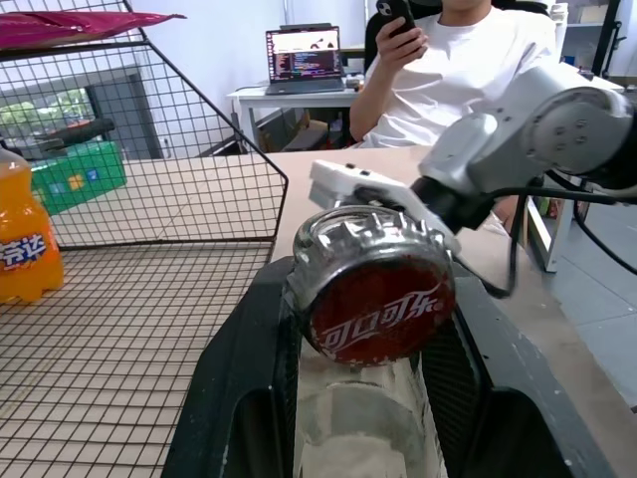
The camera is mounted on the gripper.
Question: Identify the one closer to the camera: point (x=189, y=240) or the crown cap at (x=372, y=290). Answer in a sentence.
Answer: The nearer one is the crown cap at (x=372, y=290).

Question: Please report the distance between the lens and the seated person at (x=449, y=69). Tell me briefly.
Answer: Maybe 913 mm.

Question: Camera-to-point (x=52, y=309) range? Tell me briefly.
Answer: About 349 mm.

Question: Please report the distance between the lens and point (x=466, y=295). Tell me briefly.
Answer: 73 mm or so.

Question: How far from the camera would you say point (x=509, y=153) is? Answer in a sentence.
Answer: I'd estimate 254 mm.

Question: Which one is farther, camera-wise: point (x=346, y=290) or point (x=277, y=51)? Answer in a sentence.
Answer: Point (x=277, y=51), it's more distant.

